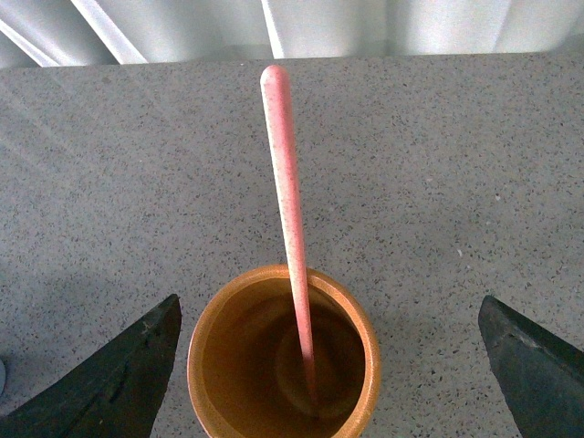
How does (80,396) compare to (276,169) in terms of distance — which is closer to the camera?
(80,396)

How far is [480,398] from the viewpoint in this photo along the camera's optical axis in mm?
242

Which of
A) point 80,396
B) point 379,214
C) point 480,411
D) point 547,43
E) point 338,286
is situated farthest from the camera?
point 547,43

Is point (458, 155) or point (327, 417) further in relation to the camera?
point (458, 155)

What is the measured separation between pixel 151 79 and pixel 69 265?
0.231 metres

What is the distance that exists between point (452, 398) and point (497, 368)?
0.602 ft

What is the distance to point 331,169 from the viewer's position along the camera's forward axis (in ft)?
1.090

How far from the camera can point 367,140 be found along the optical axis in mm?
337

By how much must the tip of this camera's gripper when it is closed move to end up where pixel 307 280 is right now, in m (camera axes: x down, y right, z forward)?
(0.003, -0.001, 0.062)

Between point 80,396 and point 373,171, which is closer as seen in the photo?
point 80,396

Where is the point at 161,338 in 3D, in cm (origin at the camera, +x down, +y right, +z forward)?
(2.8, -3.2, 8.7)

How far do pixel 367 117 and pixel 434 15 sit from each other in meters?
0.109

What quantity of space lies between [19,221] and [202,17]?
298 millimetres

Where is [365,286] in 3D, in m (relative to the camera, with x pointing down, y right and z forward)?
(0.050, 0.057, 0.285)

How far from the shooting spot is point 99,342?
0.312m

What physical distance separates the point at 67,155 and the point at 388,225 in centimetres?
36.1

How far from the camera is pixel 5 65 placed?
1.646 ft

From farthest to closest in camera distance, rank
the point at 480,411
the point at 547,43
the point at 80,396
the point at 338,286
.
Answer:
1. the point at 547,43
2. the point at 480,411
3. the point at 338,286
4. the point at 80,396

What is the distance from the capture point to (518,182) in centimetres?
29.5

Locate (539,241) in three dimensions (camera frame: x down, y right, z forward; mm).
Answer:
(13, 188, 274)

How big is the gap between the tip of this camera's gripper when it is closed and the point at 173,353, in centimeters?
4.1

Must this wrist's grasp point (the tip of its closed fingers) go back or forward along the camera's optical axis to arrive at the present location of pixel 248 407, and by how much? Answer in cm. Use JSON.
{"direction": "forward", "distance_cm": 8.2}

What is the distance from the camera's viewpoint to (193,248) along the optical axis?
329 mm

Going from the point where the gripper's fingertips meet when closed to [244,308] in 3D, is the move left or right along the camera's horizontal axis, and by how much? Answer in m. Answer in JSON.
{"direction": "left", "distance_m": 0.032}

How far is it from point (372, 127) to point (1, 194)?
0.413 meters

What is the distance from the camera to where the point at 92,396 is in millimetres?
64

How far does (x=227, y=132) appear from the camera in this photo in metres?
0.374
